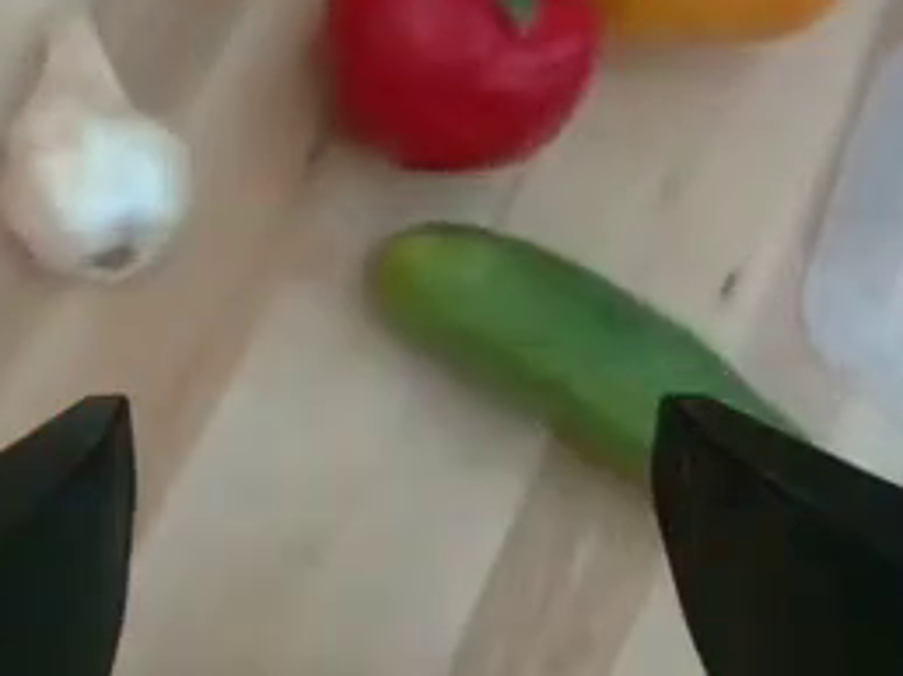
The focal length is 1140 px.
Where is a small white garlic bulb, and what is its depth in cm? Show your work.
Location: (92, 173)
Endpoints: (29, 96), (152, 262)
Apparent size = √((152 − 29)² + (262 − 96)²) = 207 px
Physical size ≈ 4.6 cm
Depth = focal length × physical size / apparent size = 1140 × 4.6 / 207 = 25.3 cm
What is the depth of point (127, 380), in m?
0.28
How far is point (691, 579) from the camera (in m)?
0.10
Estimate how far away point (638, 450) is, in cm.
28.8
